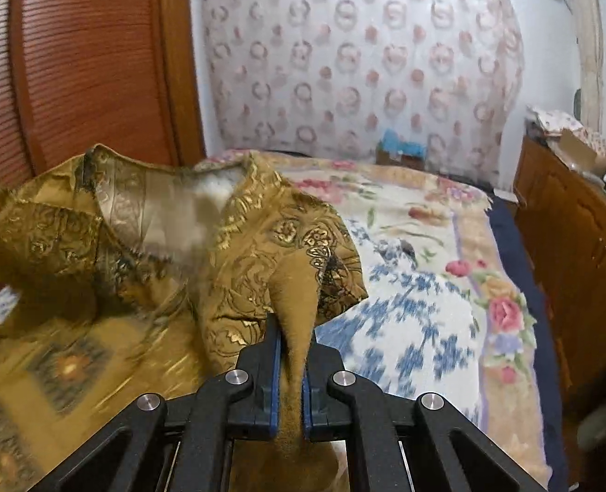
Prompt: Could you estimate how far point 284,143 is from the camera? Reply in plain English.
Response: Somewhere near 2072 millimetres.

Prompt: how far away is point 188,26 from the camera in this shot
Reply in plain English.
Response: The depth is 1537 millimetres.

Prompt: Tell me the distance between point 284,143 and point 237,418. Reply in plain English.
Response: Best guess: 2173 millimetres.

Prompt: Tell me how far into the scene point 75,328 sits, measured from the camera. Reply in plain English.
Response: Somewhere near 235 millimetres.

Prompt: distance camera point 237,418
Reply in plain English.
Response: Roughly 62 millimetres from the viewpoint.

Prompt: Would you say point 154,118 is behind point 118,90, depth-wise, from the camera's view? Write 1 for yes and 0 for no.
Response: 1

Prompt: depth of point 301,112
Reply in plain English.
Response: Approximately 1890 millimetres.

